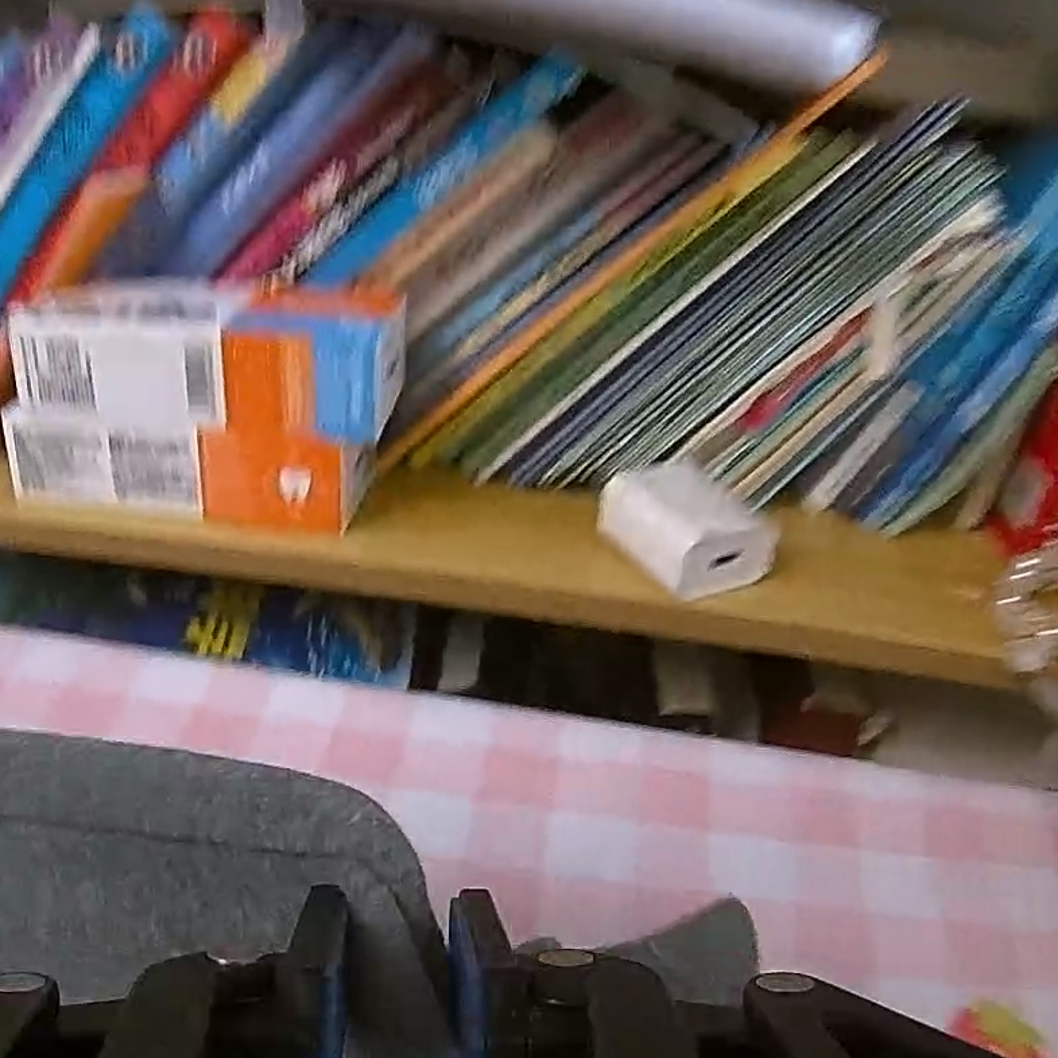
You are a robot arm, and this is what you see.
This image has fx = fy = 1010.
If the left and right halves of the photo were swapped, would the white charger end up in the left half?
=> yes
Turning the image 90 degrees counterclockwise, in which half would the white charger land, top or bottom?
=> top
